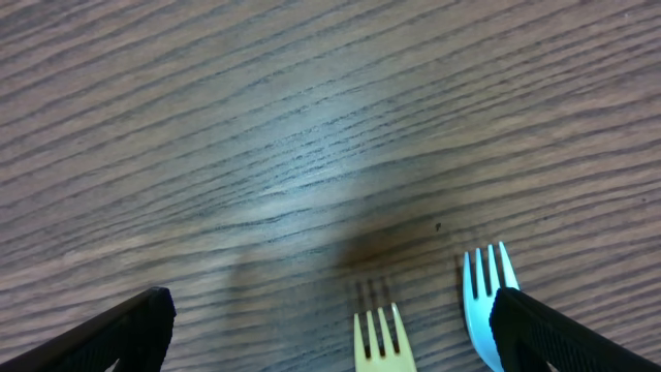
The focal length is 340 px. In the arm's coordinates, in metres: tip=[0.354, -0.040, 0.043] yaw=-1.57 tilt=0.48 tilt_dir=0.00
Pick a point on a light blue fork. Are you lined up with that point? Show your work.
Light blue fork: at (484, 295)
Where the gripper would land: (328, 270)
Gap right in the picture ≈ 0.066 m
Gap up in the picture ≈ -0.009 m
Picture right, in the arm's axes = (cos(yaw), sin(yaw)) = (cos(-1.57), sin(-1.57)) = (0.001, -1.000)
Picture up, in the arm's axes = (-sin(yaw), cos(yaw)) = (1.000, 0.001)
Move = gap right * picture right + gap up * picture up = 0.066 * (0.001, -1.000) + (-0.009) * (1.000, 0.001) = (-0.009, -0.066) m
Goal = tip + move = (0.354, -0.040) + (-0.009, -0.066) = (0.345, -0.106) m
Distance to move = sqrt((-0.009)^2 + (-0.066)^2) = 0.067 m
Lined up (within 0.02 m)? 0.067 >= 0.02, so no
